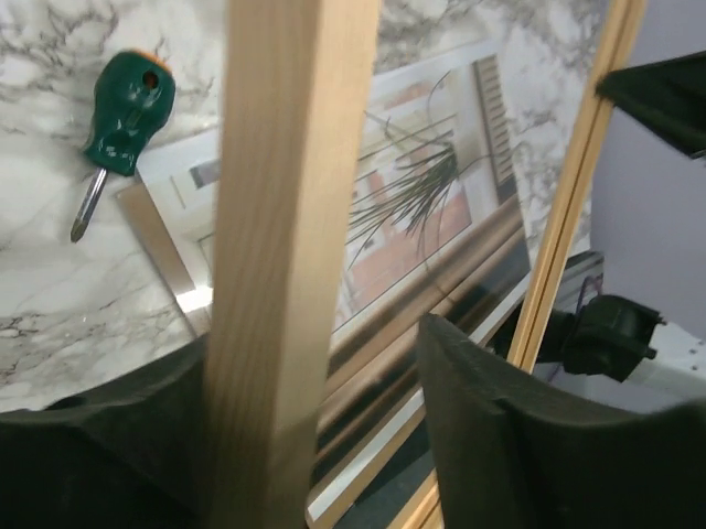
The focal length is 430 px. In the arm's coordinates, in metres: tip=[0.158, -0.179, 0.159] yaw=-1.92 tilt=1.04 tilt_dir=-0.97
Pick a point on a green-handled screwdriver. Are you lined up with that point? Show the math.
Green-handled screwdriver: at (136, 88)
Where the gripper would land if lowered straight down: (173, 285)
Gap right in the picture ≈ -0.025 m
Gap up in the picture ≈ 0.098 m
Picture right, in the arm's axes = (cos(yaw), sin(yaw)) = (cos(-1.92), sin(-1.92)) = (-0.342, -0.940)
Picture up, in the arm's axes = (-sin(yaw), cos(yaw)) = (0.940, -0.342)
Move = gap right · picture right + gap up · picture up = -0.025 · (-0.342, -0.940) + 0.098 · (0.940, -0.342) = (0.101, -0.010) m
Goal = tip + move = (0.158, -0.179) + (0.101, -0.010) = (0.259, -0.189) m
Length of the move = √(0.101² + (-0.010)²) = 0.101 m
Lined up (within 0.02 m)? 0.101 ≥ 0.02, so no
